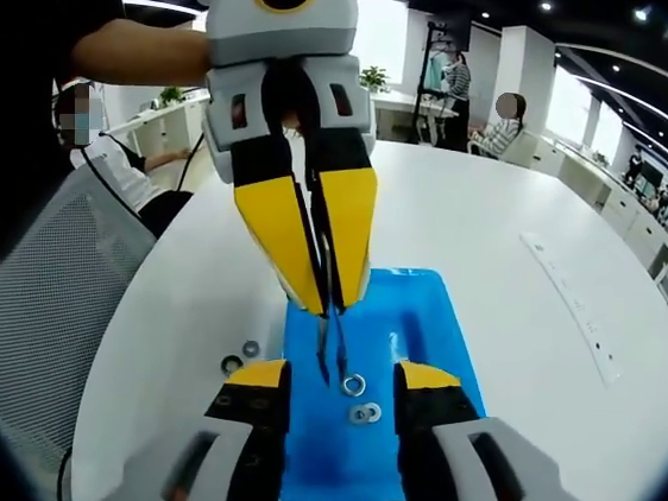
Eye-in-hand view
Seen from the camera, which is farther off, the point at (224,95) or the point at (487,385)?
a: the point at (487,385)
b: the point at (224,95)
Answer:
a
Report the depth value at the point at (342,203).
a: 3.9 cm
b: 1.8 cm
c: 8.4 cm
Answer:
c
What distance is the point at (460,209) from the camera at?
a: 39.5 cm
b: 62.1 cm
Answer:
a
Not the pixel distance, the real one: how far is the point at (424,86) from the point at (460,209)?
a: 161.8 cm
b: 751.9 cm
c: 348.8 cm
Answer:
a
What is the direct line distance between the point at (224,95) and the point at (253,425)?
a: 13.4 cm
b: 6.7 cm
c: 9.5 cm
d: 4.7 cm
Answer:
a
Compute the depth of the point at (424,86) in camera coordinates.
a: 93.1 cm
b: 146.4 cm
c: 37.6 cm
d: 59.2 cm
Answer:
b
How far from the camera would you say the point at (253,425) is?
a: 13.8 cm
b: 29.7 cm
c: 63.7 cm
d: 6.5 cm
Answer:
d
